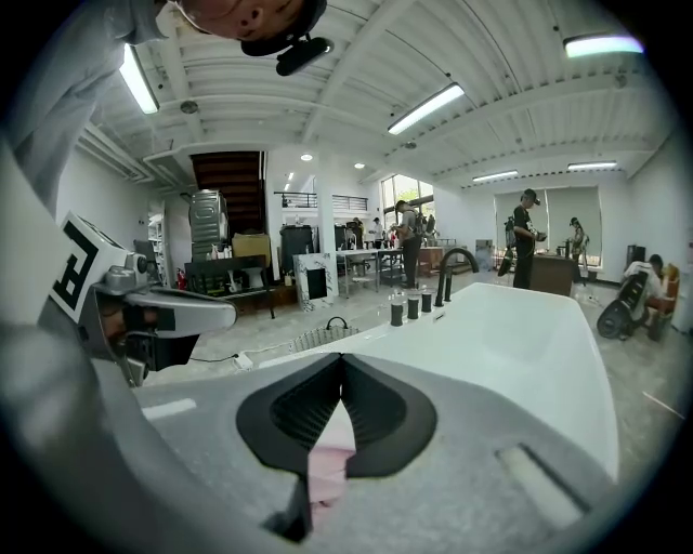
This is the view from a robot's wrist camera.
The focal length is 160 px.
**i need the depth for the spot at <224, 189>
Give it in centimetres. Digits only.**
269

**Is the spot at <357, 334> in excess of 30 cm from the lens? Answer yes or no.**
Yes

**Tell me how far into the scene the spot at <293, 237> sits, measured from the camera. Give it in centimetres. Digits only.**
277

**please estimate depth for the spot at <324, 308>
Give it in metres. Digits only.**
2.32

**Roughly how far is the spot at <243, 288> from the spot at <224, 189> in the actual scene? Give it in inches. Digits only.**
84

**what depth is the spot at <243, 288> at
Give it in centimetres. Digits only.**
230

